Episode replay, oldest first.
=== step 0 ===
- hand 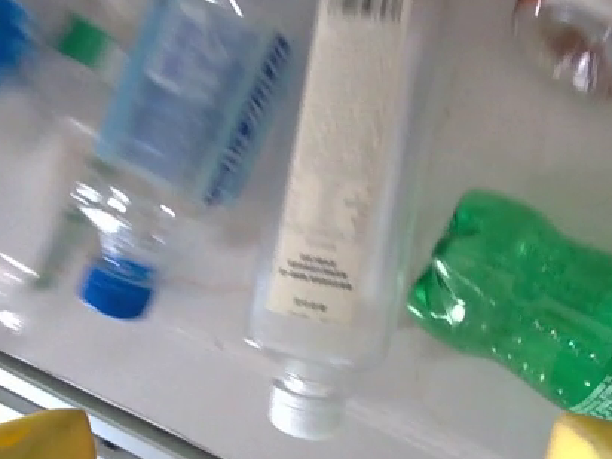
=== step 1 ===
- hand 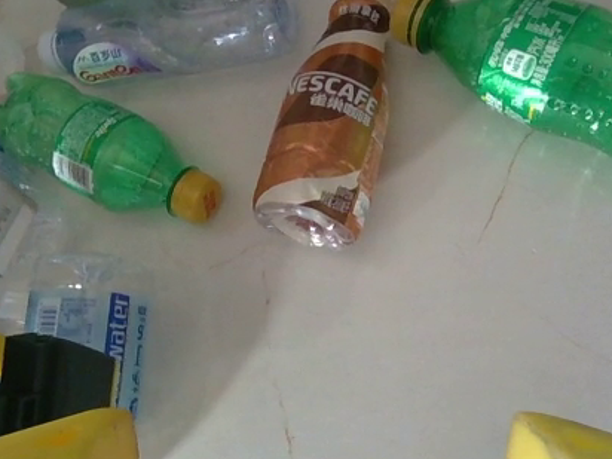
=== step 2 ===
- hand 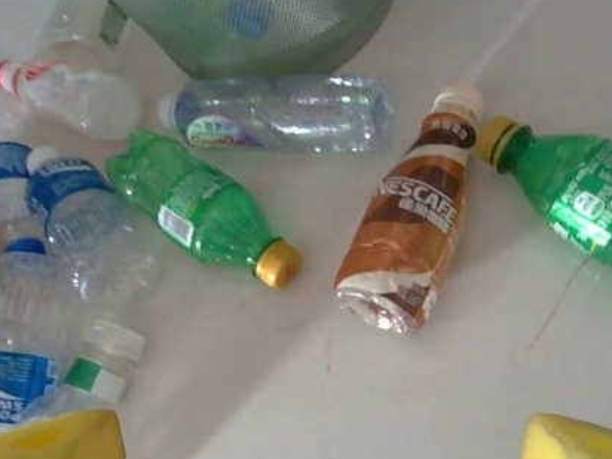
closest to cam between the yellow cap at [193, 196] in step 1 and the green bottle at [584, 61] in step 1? green bottle
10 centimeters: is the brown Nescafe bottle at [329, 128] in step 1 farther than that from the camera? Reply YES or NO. YES
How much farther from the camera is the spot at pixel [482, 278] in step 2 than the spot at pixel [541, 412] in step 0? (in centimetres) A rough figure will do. 10
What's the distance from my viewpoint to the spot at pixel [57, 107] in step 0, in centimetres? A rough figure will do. 31
